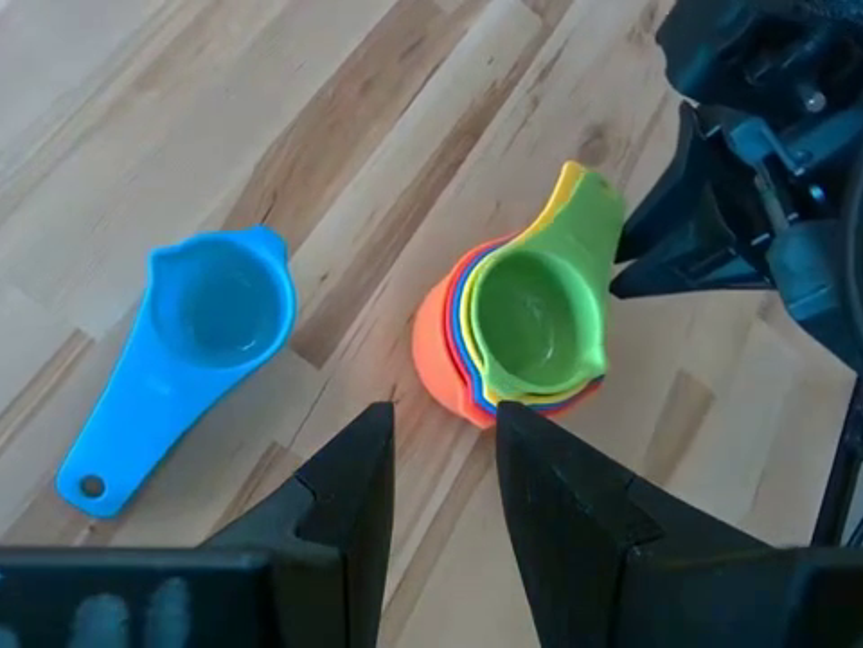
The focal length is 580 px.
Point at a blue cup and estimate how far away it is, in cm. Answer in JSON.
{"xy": [213, 324], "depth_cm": 27.1}
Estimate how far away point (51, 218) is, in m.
0.26
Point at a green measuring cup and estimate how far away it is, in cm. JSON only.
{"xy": [542, 285], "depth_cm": 27.6}
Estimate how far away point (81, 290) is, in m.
0.26
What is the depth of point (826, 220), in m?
0.20
